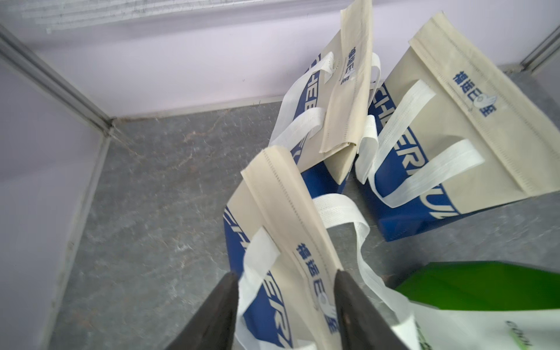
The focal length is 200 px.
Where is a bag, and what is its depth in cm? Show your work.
Position in the image: (432, 185)
Edges: (419, 30), (476, 212)
Size in the image = sqrt((476 - 419)^2 + (212 - 30)^2) = 191 px
Real size ≈ 19.4 cm
Depth = focal length * real size / size in the image = 200 * 19.4 / 191 = 20.3 cm
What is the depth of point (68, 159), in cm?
44.8
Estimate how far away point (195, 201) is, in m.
0.416
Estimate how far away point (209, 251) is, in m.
0.374
